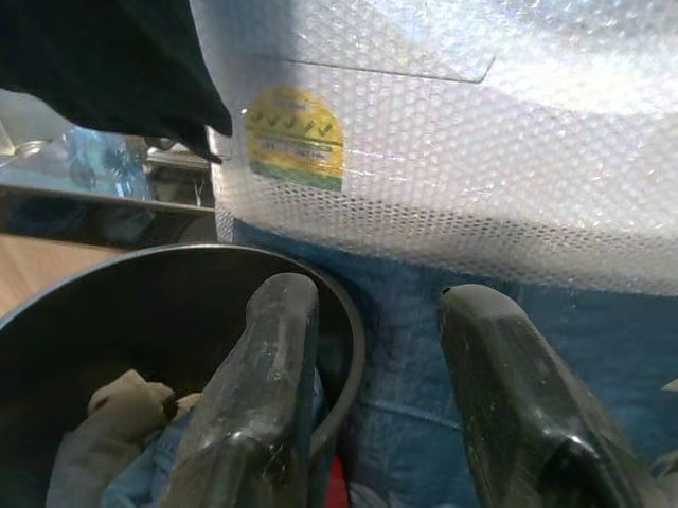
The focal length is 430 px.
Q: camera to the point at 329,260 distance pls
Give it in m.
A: 0.406 m
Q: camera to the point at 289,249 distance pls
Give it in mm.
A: 412 mm
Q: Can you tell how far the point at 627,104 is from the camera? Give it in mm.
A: 262 mm
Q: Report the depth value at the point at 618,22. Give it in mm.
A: 239 mm
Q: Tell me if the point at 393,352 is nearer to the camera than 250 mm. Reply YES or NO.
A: NO
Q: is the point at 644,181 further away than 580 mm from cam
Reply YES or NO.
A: NO
